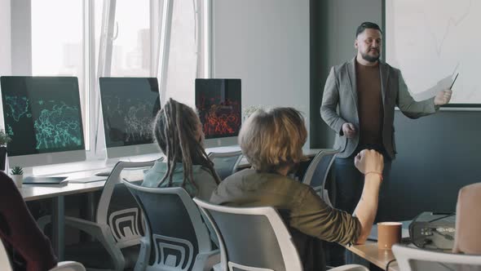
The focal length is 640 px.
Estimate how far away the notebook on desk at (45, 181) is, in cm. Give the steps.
Opposite edges: (22, 181), (67, 181)
True size ≈ 25.9 cm
Apparent size = 67 - 22 = 45 px
Distance = focal length × true size / apparent size = 640 × 25.9 / 45 = 368.4 cm
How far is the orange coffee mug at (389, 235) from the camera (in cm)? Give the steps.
Opposite edges: (389, 222), (389, 250)
True size ≈ 9.8 cm
Apparent size = 250 - 222 = 28 px
Distance = focal length × true size / apparent size = 640 × 9.8 / 28 = 224.0 cm
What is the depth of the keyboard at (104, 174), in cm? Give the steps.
Opposite edges: (95, 175), (110, 173)
True size ≈ 9.8 cm
Apparent size = √((110 - 95)² + (175 - 173)²) = 15 px
Distance = focal length × true size / apparent size = 640 × 9.8 / 15 = 418.1 cm
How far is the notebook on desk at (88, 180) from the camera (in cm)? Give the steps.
Opposite edges: (69, 182), (107, 177)
True size ≈ 23.3 cm
Apparent size = √((107 - 69)² + (182 - 177)²) = 38 px
Distance = focal length × true size / apparent size = 640 × 23.3 / 38 = 392.4 cm
